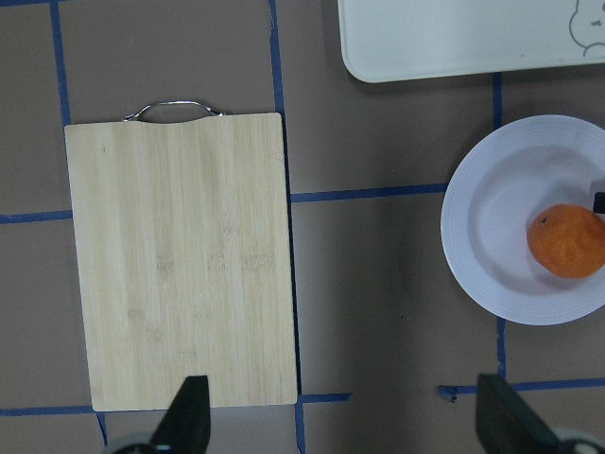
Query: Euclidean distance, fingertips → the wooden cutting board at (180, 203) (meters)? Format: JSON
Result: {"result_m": 0.371}
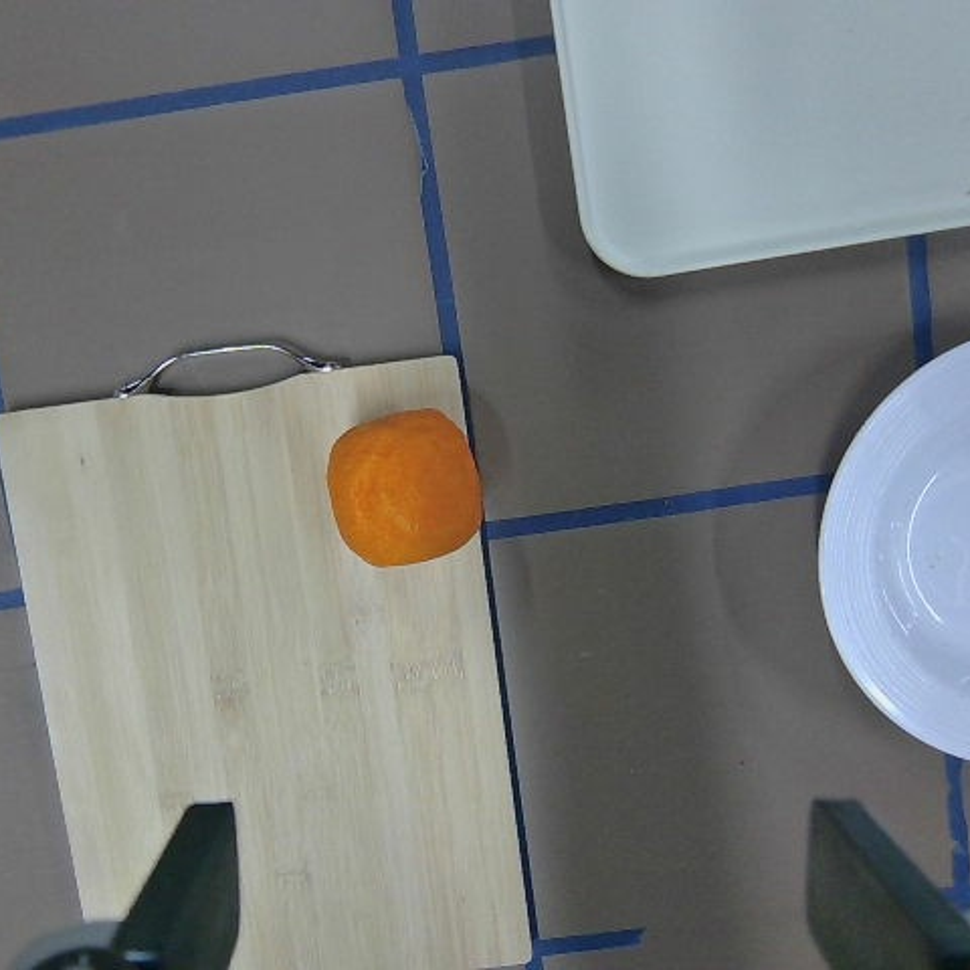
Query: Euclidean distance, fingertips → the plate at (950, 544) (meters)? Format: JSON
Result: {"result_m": 0.411}
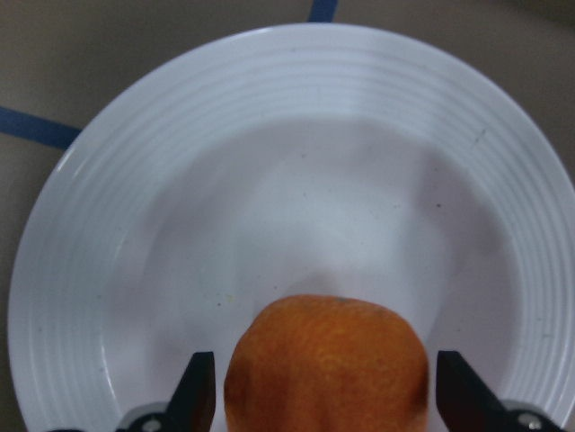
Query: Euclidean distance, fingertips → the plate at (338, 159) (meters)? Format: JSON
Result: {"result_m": 0.080}
